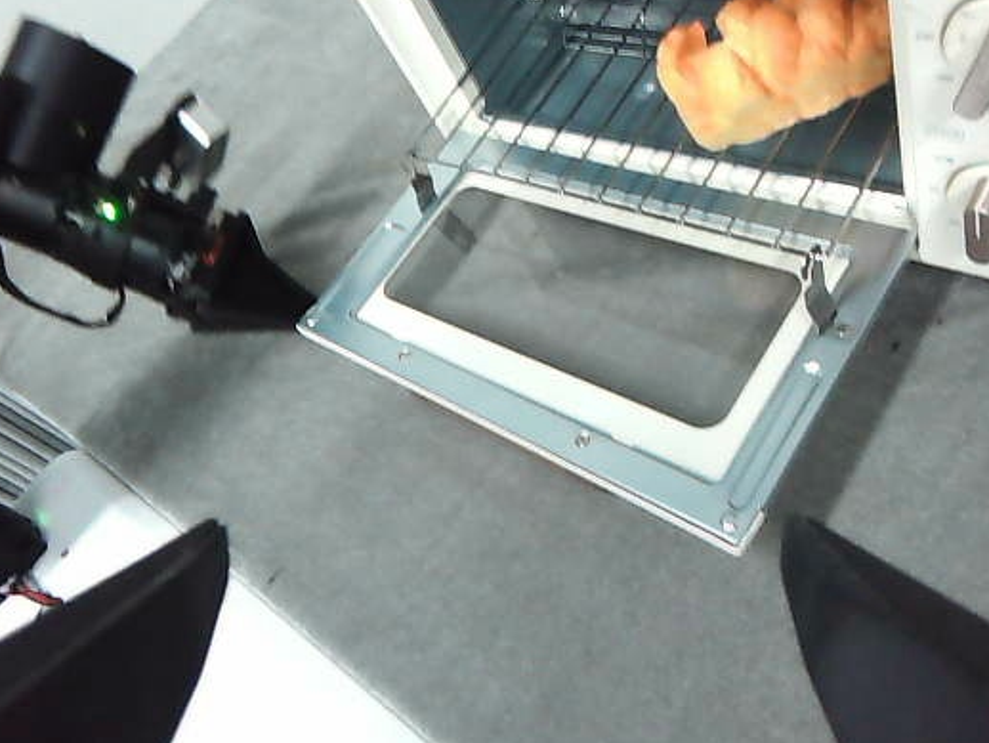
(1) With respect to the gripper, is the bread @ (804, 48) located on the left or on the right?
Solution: right
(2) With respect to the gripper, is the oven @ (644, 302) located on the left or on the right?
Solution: right
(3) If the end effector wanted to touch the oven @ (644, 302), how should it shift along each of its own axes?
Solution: right 7.6 cm; down 8.0 cm; forward 34.0 cm
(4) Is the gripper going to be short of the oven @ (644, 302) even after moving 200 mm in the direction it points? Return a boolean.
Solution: true
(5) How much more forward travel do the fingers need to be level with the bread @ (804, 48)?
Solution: 27.1 cm
